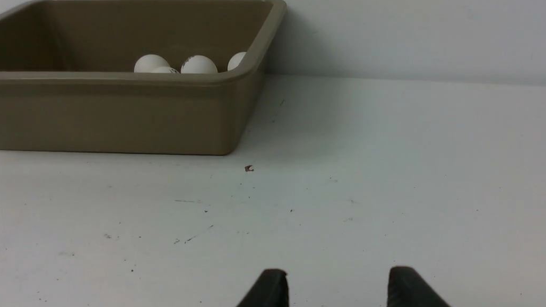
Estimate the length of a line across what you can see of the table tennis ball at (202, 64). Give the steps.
True size ≈ 3.4 cm
Endpoints: (182, 64), (214, 64)
Size in pixels = 214 − 182 = 32 px
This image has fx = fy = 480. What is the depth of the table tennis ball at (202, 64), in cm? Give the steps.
Distance from the camera = focal length × true size ÷ size in pixels = 480 × 3.4 ÷ 32 = 51.0 cm
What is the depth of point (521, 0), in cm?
50.8
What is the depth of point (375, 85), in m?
0.56
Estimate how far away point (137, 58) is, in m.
0.58
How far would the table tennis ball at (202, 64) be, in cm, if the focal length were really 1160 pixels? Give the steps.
Distance from the camera = focal length × true size ÷ size in pixels = 1160 × 3.4 ÷ 32 = 123.2 cm
